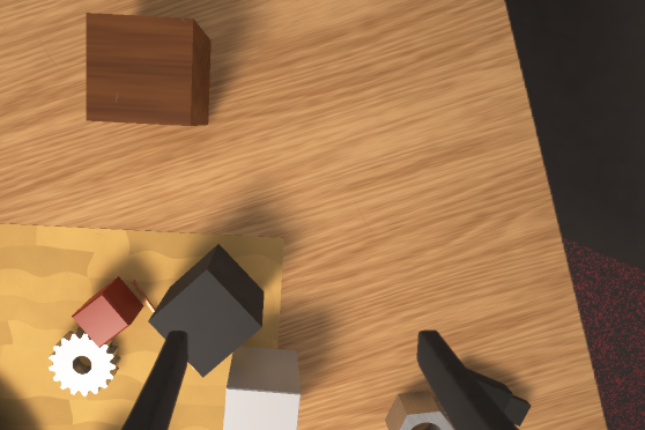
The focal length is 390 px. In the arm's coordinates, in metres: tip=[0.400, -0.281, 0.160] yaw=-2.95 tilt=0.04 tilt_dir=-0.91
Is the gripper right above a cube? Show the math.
Cube: at (212, 309)
Spot straight below the gripper: (286, 209)
Offset right in the picture ≈ -0.044 m
Offset up in the picture ≈ -0.048 m
Picture right, in the arm's axes = (cos(yaw), sin(yaw)) = (cos(-2.95), sin(-2.95)) = (-0.982, -0.190)
Picture up, in the arm's axes = (-sin(yaw), cos(yaw)) = (0.190, -0.982)
Move = offset right * picture right + offset up * picture up = -0.044 * (-0.982, -0.190) + (-0.048) * (0.190, -0.982) = (0.034, 0.055) m
Target = tip + move = (0.400, -0.281) + (0.034, 0.055) = (0.434, -0.226) m
Length of the move = sqrt(0.034^2 + 0.055^2) = 0.065 m
Lined up (within 0.02 m)? 0.065 >= 0.02, so no
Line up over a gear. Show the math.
Gear: at (76, 369)
Spot straight below the gripper: (286, 209)
Offset right in the picture ≈ -0.146 m
Offset up in the picture ≈ -0.111 m
Picture right, in the arm's axes = (cos(yaw), sin(yaw)) = (cos(-2.95), sin(-2.95)) = (-0.982, -0.190)
Picture up, in the arm's axes = (-sin(yaw), cos(yaw)) = (0.190, -0.982)
Move = offset right * picture right + offset up * picture up = -0.146 * (-0.982, -0.190) + (-0.111) * (0.190, -0.982) = (0.122, 0.137) m
Target = tip + move = (0.400, -0.281) + (0.122, 0.137) = (0.522, -0.144) m
Length of the move = sqrt(0.122^2 + 0.137^2) = 0.183 m
Lined up before moving (within 0.02 m)? 0.183 >= 0.02, so no
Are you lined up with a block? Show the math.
Block: at (262, 395)
Spot straight below the gripper: (286, 209)
Offset right in the picture ≈ -0.015 m
Offset up in the picture ≈ -0.102 m
Picture right, in the arm's axes = (cos(yaw), sin(yaw)) = (cos(-2.95), sin(-2.95)) = (-0.982, -0.190)
Picture up, in the arm's axes = (-sin(yaw), cos(yaw)) = (0.190, -0.982)
Move = offset right * picture right + offset up * picture up = -0.015 * (-0.982, -0.190) + (-0.102) * (0.190, -0.982) = (-0.005, 0.103) m
Target = tip + move = (0.400, -0.281) + (-0.005, 0.103) = (0.395, -0.178) m
Length of the move = sqrt((-0.005)^2 + 0.103^2) = 0.103 m
Lined up (within 0.02 m)? 0.103 >= 0.02, so no
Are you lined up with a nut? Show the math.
Nut: at (415, 413)
Spot straight below the gripper: (286, 209)
Offset right in the picture ≈ 0.087 m
Offset up in the picture ≈ -0.134 m
Picture right, in the arm's axes = (cos(yaw), sin(yaw)) = (cos(-2.95), sin(-2.95)) = (-0.982, -0.190)
Picture up, in the arm's axes = (-sin(yaw), cos(yaw)) = (0.190, -0.982)
Move = offset right * picture right + offset up * picture up = 0.087 * (-0.982, -0.190) + (-0.134) * (0.190, -0.982) = (-0.111, 0.115) m
Target = tip + move = (0.400, -0.281) + (-0.111, 0.115) = (0.289, -0.166) m
Length of the move = sqrt((-0.111)^2 + 0.115^2) = 0.160 m
Lined up (within 0.02 m)? 0.160 >= 0.02, so no
